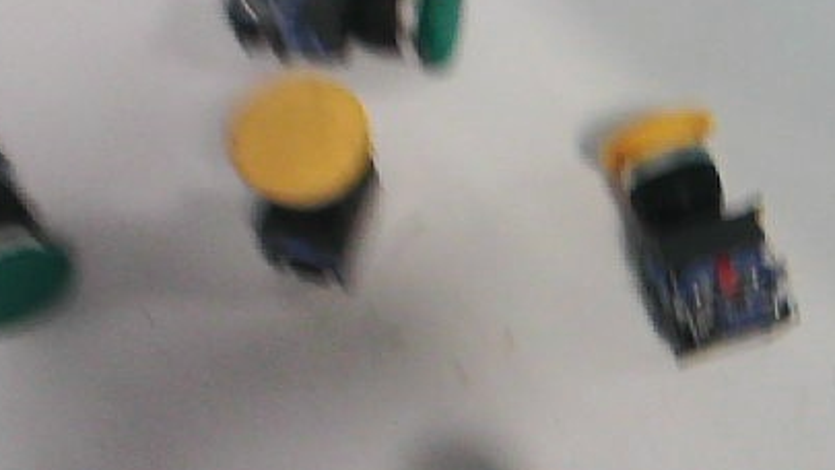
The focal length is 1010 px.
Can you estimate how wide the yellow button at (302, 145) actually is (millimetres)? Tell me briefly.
The breadth of the yellow button at (302, 145) is about 37 millimetres.
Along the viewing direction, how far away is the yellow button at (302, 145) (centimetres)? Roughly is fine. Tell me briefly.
The estimated depth of the yellow button at (302, 145) from the camera is 27 centimetres.
